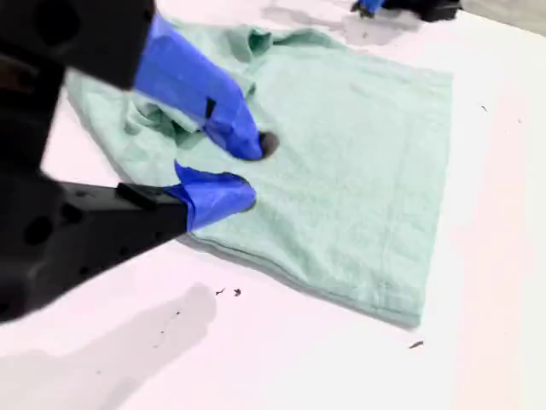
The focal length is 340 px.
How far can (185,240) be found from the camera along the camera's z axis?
59 mm
